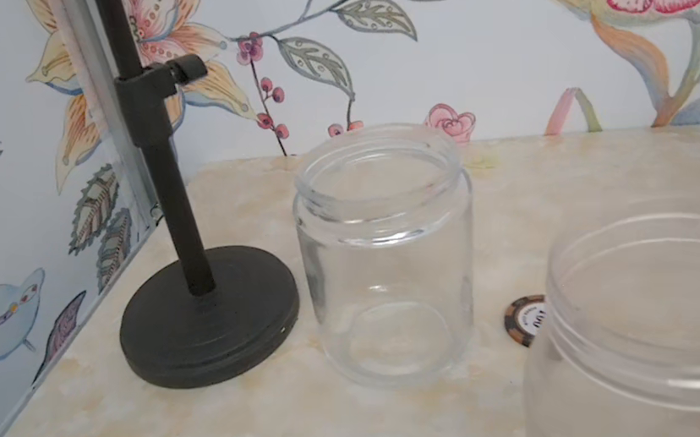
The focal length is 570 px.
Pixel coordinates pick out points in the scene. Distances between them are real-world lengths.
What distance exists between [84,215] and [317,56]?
23.6 cm

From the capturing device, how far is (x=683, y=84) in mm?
456

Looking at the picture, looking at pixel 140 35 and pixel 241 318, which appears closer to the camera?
pixel 241 318

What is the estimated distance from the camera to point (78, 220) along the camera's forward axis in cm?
46.8

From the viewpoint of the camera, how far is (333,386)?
29.5cm

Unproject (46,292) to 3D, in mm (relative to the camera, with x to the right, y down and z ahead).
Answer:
(-236, 54, 425)

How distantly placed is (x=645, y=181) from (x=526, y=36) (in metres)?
0.14

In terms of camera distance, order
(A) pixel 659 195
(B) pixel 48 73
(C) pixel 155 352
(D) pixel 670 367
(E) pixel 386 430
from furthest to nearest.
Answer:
(B) pixel 48 73, (A) pixel 659 195, (C) pixel 155 352, (E) pixel 386 430, (D) pixel 670 367

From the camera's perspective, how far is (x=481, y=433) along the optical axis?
260 mm

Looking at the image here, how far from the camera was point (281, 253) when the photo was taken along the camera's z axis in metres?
0.41

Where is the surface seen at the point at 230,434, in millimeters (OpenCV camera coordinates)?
(-61, 102, 278)

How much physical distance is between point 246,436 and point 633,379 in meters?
0.20

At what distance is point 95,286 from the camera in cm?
48.3

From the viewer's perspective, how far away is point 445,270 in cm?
25.4

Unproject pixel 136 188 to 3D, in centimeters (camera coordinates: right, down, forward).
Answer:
(-20.9, -2.7, 54.6)

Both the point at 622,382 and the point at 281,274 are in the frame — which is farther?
the point at 281,274

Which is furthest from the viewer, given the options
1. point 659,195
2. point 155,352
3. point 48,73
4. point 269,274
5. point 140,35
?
point 140,35

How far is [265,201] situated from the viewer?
1.558ft

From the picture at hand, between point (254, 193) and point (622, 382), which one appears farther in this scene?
point (254, 193)

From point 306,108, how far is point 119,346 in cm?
25.9

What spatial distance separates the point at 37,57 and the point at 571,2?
0.41m

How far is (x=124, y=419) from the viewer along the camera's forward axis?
0.971 ft

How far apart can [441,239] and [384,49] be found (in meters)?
0.27
